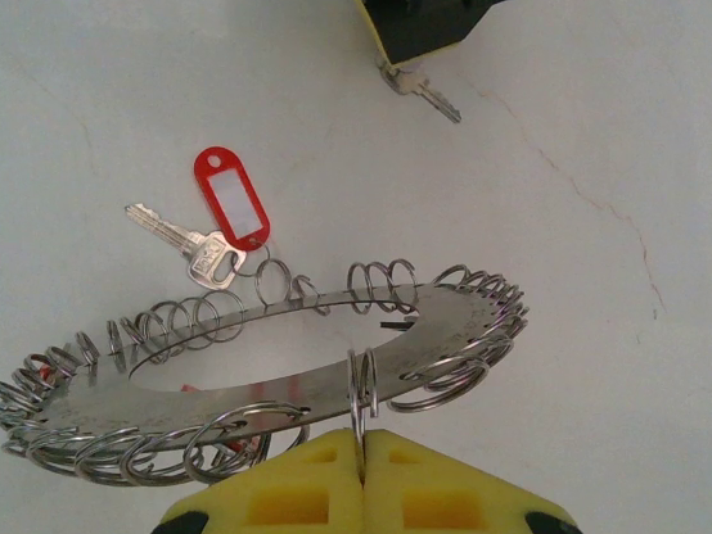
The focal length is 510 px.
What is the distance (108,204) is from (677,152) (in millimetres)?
367

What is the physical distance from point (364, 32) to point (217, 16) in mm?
73

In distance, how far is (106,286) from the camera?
0.205 meters

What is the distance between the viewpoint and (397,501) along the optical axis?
0.068 meters

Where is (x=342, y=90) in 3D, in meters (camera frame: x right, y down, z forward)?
(-0.007, -0.087, 0.250)

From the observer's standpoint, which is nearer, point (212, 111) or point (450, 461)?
point (450, 461)

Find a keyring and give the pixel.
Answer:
[269,365]

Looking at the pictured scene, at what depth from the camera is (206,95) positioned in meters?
0.223

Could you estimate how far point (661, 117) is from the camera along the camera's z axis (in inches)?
13.75

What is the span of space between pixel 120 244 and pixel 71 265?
0.065 ft

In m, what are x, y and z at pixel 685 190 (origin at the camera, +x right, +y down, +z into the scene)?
(0.236, -0.055, 0.358)

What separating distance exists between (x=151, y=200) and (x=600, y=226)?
0.266m

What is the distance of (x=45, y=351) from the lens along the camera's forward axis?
7.67 inches

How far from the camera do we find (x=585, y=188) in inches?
12.48

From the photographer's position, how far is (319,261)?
24.3 cm

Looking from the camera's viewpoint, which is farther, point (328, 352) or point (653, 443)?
point (653, 443)

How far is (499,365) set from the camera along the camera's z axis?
0.936 ft

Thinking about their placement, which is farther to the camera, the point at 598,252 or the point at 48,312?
the point at 598,252
